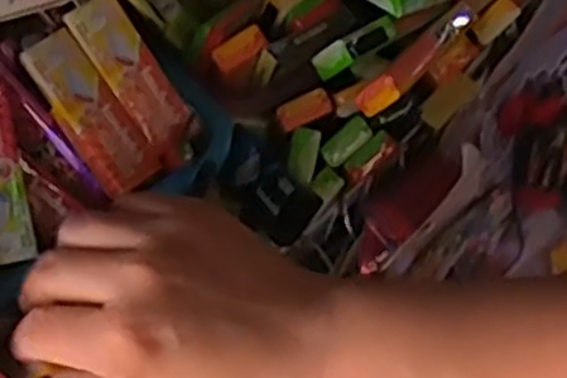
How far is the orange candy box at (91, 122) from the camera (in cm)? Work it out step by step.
Opposite edges: (38, 41), (140, 186)
Real span ≈ 8.3 cm
Apparent span = √((140 - 38)² + (186 - 41)²) = 177 px
Focal length ≈ 880 px
Distance from the camera = focal length · real span / apparent span = 880 · 8.3 / 177 = 41.3 cm
